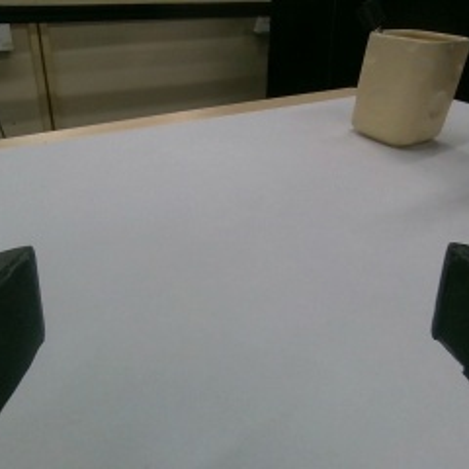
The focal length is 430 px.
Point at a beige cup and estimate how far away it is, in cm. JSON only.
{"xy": [409, 85], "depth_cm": 42.5}
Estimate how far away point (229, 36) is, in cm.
173.0
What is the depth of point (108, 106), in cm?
161.2
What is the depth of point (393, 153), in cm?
45.2
